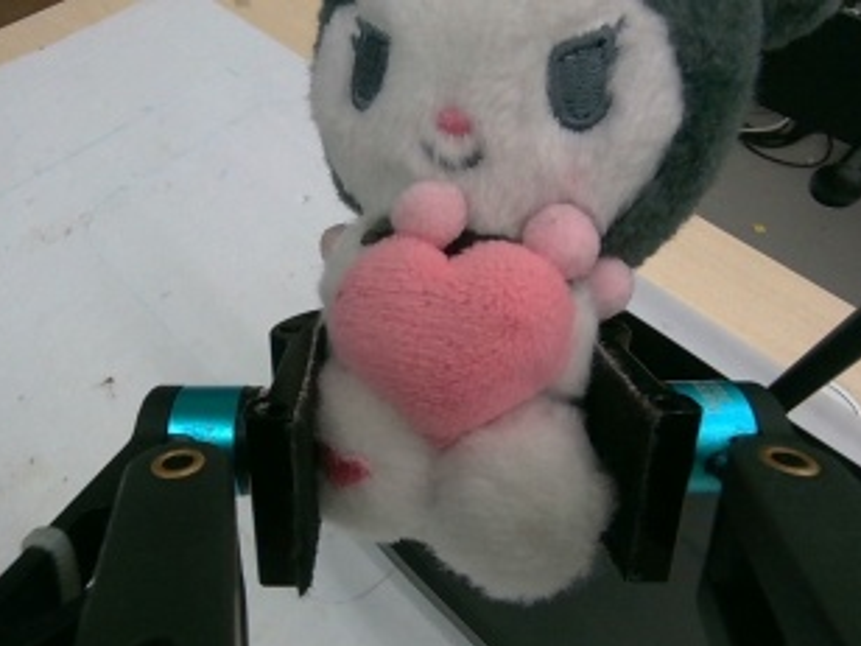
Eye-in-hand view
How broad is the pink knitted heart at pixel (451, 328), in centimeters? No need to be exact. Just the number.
3
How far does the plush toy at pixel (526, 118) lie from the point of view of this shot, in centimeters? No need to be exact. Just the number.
7
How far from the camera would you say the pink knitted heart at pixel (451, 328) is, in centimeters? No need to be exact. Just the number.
7
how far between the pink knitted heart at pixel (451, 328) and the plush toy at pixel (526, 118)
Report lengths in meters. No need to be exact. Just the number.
0.03
